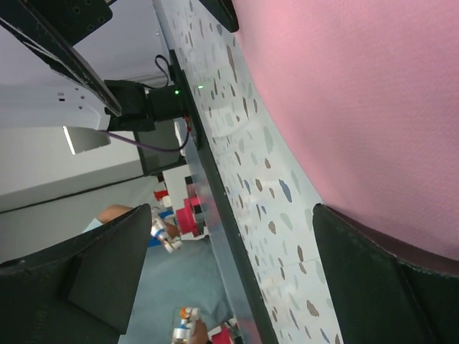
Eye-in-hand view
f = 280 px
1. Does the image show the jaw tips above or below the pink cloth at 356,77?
below
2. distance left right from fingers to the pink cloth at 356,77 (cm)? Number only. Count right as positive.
4.4
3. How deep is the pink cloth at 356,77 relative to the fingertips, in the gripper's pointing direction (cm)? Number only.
0.8
